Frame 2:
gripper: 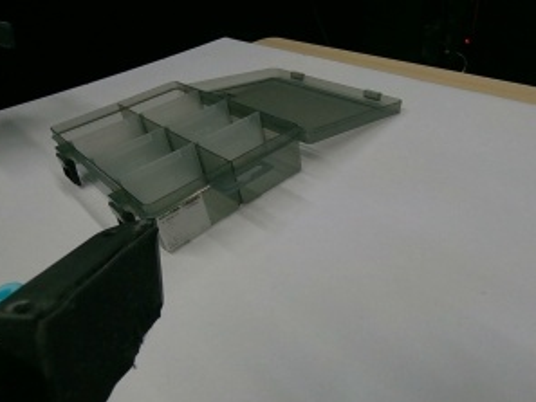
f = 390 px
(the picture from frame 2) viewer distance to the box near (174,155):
0.30 m.
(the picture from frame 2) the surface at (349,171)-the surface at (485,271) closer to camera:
The surface at (485,271).
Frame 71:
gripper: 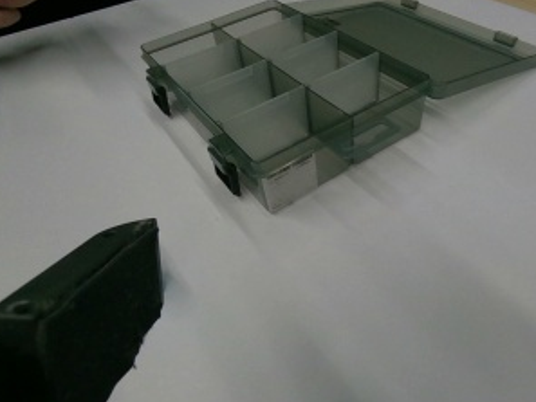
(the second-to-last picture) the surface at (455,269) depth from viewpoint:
0.22 m.
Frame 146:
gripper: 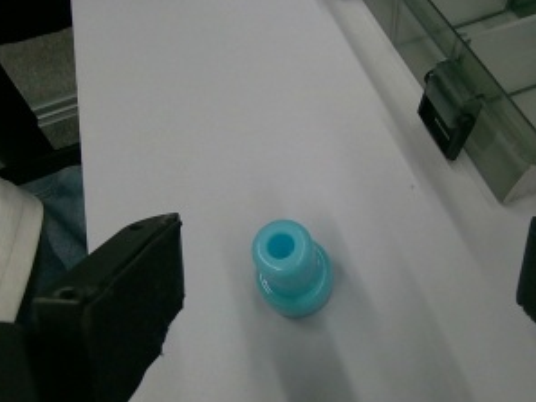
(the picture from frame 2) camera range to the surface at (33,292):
0.06 m.
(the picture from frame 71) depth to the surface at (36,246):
0.26 m.
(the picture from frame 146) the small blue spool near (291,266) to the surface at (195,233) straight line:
0.07 m.
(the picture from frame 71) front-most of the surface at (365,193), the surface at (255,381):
The surface at (255,381).
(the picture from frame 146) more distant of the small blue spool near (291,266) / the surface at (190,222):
The surface at (190,222).
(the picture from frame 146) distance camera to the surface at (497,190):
0.14 m.
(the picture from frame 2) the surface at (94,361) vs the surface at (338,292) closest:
The surface at (94,361).
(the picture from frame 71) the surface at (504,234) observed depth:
0.20 m.
